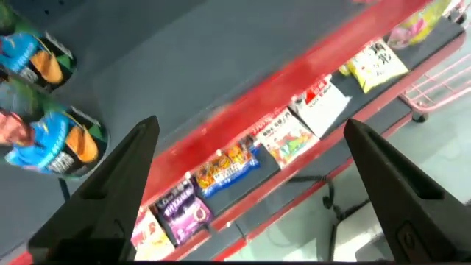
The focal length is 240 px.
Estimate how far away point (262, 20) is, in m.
0.269
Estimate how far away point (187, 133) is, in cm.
23.6
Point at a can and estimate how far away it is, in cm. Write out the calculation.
Pixel: (53, 138)
Edges: (21, 166), (57, 101)
Span in the image = √((57 - 21)² + (166 - 101)²) = 74 px
Physical span ≈ 5.9 cm
Depth = focal length × physical span / span in the image = 240 × 5.9 / 74 = 19.1 cm
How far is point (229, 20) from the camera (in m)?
0.281
